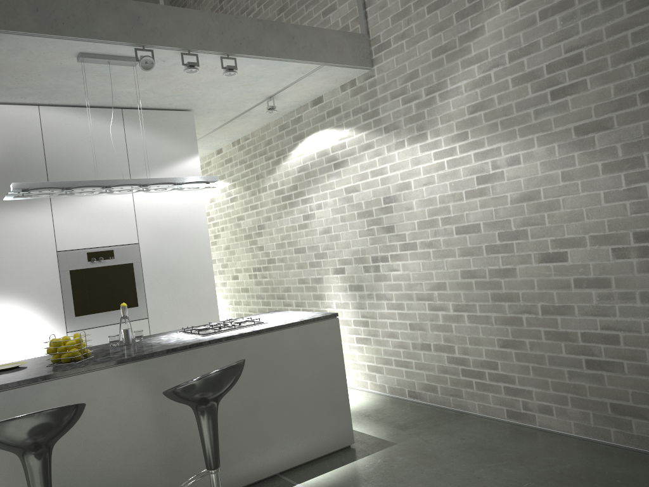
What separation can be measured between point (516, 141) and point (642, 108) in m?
0.85

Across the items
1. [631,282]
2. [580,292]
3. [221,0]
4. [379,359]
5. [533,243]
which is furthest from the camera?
[221,0]

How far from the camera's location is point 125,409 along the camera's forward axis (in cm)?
321

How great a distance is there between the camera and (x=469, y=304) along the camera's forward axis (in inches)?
173

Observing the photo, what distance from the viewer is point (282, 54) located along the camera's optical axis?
4.48 metres

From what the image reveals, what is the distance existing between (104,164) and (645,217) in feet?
14.1

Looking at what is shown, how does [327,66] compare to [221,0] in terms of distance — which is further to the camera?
[221,0]

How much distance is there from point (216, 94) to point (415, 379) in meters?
3.17

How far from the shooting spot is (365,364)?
5.55 metres

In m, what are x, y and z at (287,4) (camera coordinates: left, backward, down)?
(0.40, -6.03, -2.57)

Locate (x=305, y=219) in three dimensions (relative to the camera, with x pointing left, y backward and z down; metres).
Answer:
(0.21, -6.17, -0.27)

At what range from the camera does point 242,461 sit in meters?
3.59

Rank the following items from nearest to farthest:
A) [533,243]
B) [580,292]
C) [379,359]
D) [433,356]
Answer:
[580,292], [533,243], [433,356], [379,359]

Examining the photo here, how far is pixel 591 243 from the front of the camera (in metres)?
3.52

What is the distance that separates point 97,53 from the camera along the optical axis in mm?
3902

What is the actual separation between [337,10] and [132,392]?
3922 millimetres

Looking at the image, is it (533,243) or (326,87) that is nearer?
(533,243)

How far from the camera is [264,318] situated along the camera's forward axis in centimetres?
433

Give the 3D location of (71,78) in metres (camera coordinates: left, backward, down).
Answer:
(1.94, -4.32, -1.27)

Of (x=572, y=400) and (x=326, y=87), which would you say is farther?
(x=326, y=87)

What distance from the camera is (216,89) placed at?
5072 millimetres

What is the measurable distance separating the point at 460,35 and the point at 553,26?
2.54 ft

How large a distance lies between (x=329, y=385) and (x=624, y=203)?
2251mm
